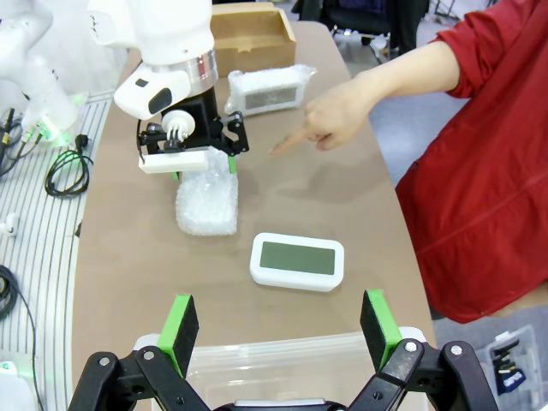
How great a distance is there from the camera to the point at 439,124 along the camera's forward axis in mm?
1943

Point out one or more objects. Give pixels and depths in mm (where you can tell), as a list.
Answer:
- bare white clock (299, 260): 448 mm
- open brown cardboard box (252, 33): 788 mm
- clear plastic tub (275, 365)

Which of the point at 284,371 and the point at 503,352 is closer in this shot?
the point at 284,371

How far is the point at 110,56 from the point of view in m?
1.539

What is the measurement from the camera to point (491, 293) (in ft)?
1.461

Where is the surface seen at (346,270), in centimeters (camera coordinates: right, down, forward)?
(11.6, 9.3, 49.1)

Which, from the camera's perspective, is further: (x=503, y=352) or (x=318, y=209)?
(x=503, y=352)

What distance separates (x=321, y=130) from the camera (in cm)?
43.0

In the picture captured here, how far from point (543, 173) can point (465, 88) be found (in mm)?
202

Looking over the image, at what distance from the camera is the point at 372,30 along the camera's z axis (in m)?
1.795

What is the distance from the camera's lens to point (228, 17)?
73.0cm

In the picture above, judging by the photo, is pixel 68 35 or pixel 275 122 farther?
pixel 68 35

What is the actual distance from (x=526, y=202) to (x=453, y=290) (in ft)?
0.801

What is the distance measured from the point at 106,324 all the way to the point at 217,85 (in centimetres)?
56.3

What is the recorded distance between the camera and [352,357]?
42.1 cm

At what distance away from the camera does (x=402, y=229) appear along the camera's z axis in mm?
527

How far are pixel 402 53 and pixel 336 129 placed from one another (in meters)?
2.297

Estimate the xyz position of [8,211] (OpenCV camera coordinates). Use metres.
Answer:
(-0.765, -0.004, 0.665)
